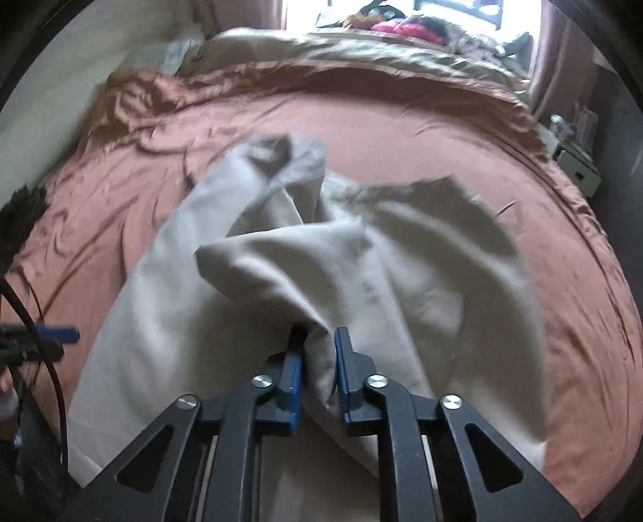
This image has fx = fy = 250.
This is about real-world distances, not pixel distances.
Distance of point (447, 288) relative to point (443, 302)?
Approximately 1.2 cm
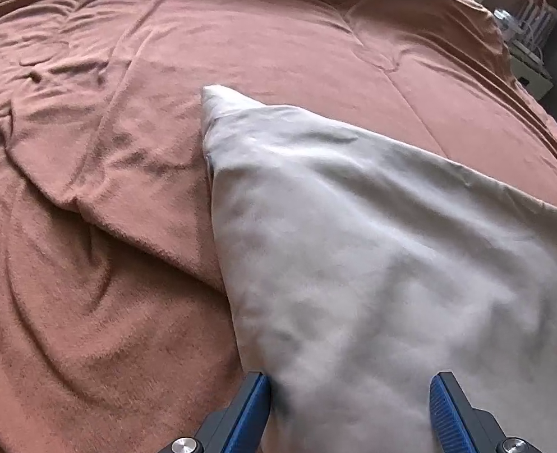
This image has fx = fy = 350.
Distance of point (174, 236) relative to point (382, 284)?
Approximately 10.1 cm
